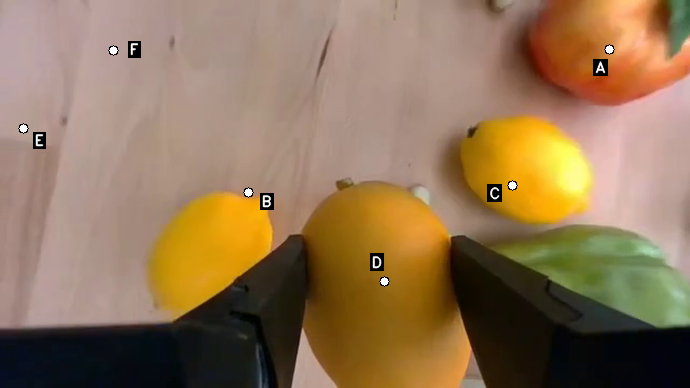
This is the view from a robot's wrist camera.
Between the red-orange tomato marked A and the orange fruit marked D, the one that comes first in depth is the orange fruit.
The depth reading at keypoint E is 0.196 m.
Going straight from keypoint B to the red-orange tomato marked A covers 0.197 m.
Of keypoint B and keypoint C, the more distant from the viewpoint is keypoint B.
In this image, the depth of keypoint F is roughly 0.200 m.
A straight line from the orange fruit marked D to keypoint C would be 0.109 m long.
